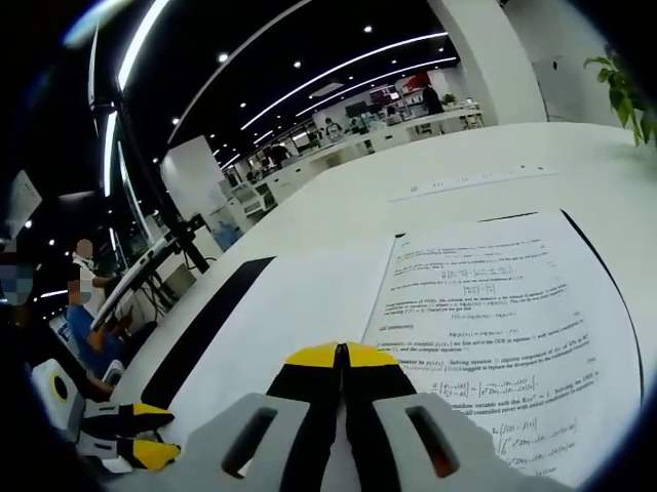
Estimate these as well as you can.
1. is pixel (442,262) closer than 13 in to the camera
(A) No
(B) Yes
B
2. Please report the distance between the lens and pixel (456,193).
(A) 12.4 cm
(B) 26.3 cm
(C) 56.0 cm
B
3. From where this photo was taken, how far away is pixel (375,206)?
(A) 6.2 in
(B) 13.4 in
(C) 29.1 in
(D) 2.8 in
B
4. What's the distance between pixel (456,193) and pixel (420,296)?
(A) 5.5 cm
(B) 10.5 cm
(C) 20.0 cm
C
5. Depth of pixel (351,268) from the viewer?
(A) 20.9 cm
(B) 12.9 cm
A
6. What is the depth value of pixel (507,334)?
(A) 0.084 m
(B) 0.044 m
A
